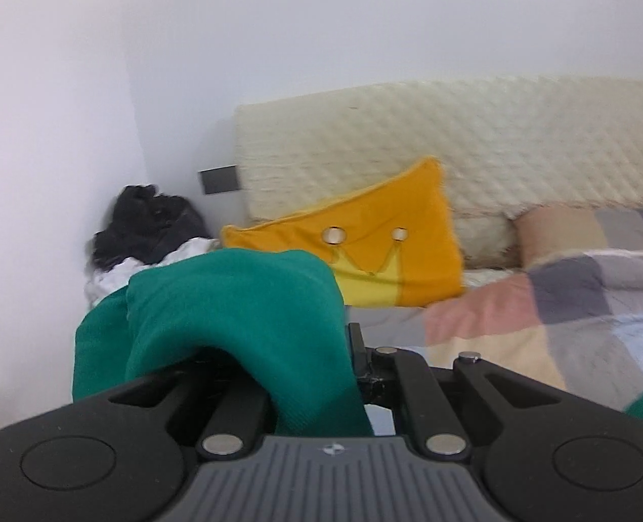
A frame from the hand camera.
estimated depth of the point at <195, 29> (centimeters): 103
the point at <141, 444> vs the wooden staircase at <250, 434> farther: wooden staircase not visible
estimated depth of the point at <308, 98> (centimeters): 101
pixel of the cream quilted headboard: <539, 144>
